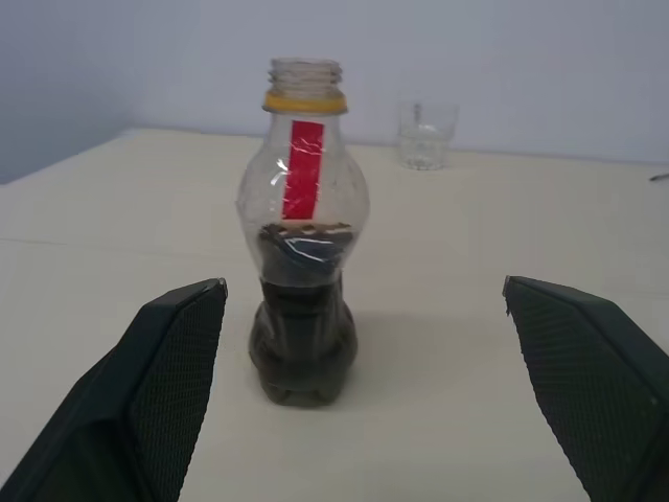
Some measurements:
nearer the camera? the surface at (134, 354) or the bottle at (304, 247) the surface at (134, 354)
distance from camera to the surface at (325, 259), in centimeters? 17.1 cm
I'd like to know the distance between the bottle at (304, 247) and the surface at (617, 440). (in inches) 4.8 in
